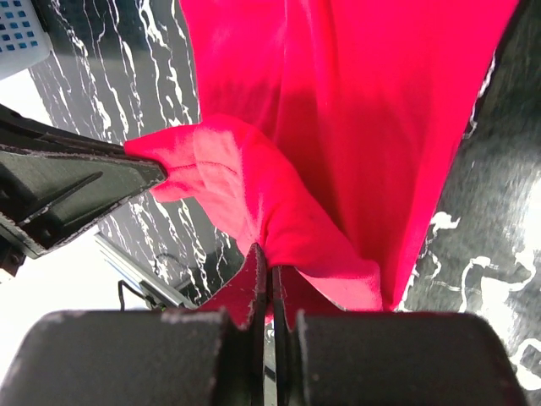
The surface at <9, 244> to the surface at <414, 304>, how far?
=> 24.8 cm.
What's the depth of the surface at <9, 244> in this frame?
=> 17.9 cm.
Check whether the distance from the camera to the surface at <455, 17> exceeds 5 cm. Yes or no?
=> Yes.
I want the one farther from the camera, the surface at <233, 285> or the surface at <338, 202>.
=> The surface at <338, 202>.
